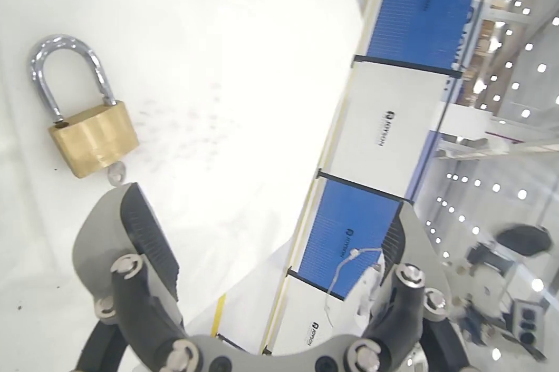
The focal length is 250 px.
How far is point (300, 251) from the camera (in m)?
3.760
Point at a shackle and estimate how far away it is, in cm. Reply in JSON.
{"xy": [54, 42], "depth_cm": 12.4}
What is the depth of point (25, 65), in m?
0.117
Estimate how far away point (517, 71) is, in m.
5.490
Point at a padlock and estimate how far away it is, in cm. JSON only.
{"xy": [92, 139], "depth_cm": 15.0}
